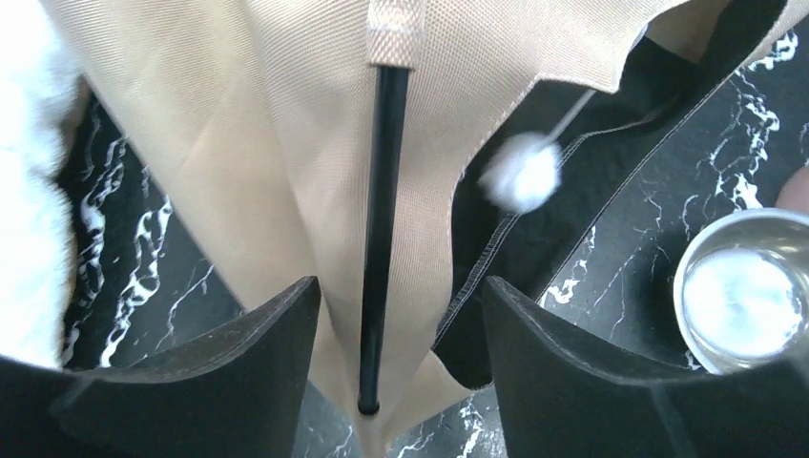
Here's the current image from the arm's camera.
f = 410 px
1. Is the steel bowl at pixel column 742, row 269 rightward of where the gripper currently is? Yes or no?
Yes.
2. What is the current distance between the fingertips and the thin black pole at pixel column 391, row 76? Use mm. Roughly is fine. Leave out the unit.
79
3. Forward gap along the gripper's pointing direction between gripper tips and the steel bowl? Use mm. Roughly is fine. Leave out the unit.
103
